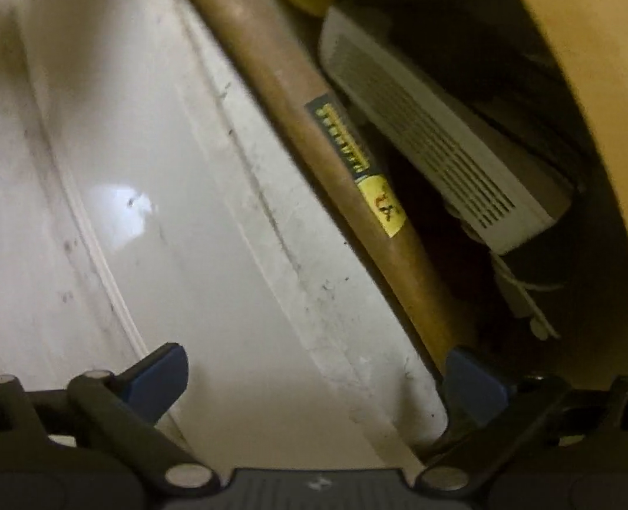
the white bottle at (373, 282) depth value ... not in frame
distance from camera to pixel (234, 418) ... 8.2 inches
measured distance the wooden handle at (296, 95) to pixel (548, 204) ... 4.4 inches
